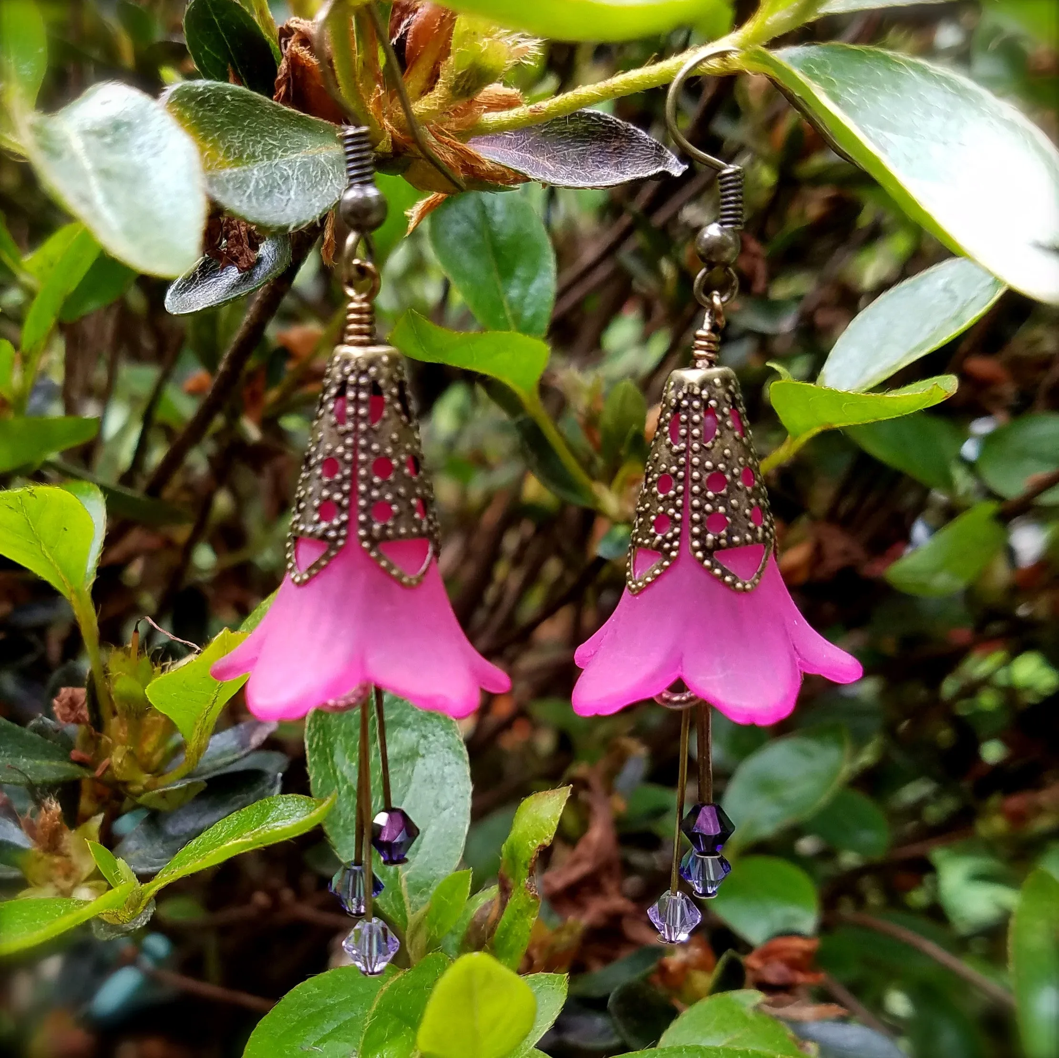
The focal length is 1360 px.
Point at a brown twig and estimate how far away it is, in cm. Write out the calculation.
Location: (233, 362)
Endpoints: (152, 495), (315, 224)
Size in the image = √((315 − 152)² + (495 − 224)²) = 316 px
Real size ≈ 2.7 cm
Depth = focal length × real size / size in the image = 1360 × 2.7 / 316 = 11.6 cm
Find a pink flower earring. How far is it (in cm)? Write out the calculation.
Location: (706, 571)
Endpoints: (681, 940), (713, 51)
Size in the image = √((713 − 681)² + (940 − 51)²) = 890 px
Real size ≈ 6.8 cm
Depth = focal length × real size / size in the image = 1360 × 6.8 / 890 = 10.4 cm
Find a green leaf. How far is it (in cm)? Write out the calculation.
Location: (411, 787)
Endpoints: (354, 709), (436, 885)
Size in the image = √((436 − 354)² + (885 − 709)²) = 194 px
Real size ≈ 1.7 cm
Depth = focal length × real size / size in the image = 1360 × 1.7 / 194 = 11.9 cm
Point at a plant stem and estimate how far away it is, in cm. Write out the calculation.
Location: (608, 89)
Endpoints: (470, 131), (744, 45)
Size in the image = √((744 − 470)² + (131 − 45)²) = 287 px
Real size ≈ 2.1 cm
Depth = focal length × real size / size in the image = 1360 × 2.1 / 287 = 10.0 cm
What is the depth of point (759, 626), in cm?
10.2
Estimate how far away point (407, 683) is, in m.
0.094
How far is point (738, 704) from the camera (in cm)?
9.7
